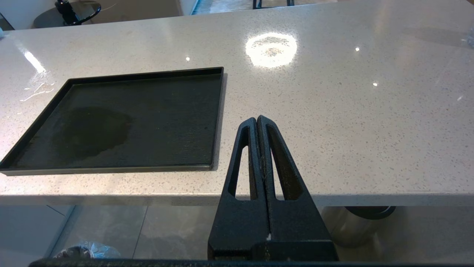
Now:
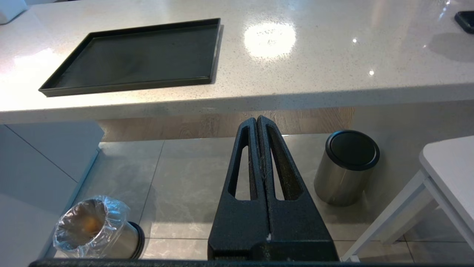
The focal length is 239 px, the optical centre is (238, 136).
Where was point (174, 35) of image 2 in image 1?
[169, 86]
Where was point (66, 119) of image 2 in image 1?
[32, 205]
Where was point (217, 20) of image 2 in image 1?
[220, 69]
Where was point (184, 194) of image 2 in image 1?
[180, 229]
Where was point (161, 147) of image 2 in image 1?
hidden
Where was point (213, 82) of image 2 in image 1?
[215, 168]
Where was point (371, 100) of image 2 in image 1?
[417, 203]
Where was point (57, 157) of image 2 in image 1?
hidden
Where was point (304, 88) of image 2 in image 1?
[331, 186]
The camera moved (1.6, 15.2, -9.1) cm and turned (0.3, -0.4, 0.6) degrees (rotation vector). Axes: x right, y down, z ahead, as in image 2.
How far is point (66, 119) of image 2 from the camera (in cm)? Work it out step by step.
Match in image 1: (32, 205)
Lens distortion: small
Corrected for the turn = (32, 205) rotated by (-0.3, 0.4, -0.6) degrees = (35, 208)
Parallax in y = 208 - 119 = 89 px
Pixels from centre = 208 - 136 = 72 px
Depth = (focal length * move down - pixels from centre * move ahead) / parallax = (239 * 15.2 - 72 * (-9.1)) / 89 = (3632.8 - (-655.2)) / 89 = 4288 / 89 = 48.2 cm
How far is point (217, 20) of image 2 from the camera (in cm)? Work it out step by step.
Match in image 1: (220, 69)
Lens distortion: small
Corrected for the turn = (220, 69) rotated by (-0.3, 0.4, -0.6) degrees = (221, 71)
Parallax in y = 71 - 20 = 51 px
Pixels from centre = 71 - 136 = -65 px
Depth = (focal length * move down - pixels from centre * move ahead) / parallax = (239 * 15.2 - (-65) * (-9.1)) / 51 = (3632.8 - 591.5) / 51 = 3041.3 / 51 = 59.6 cm
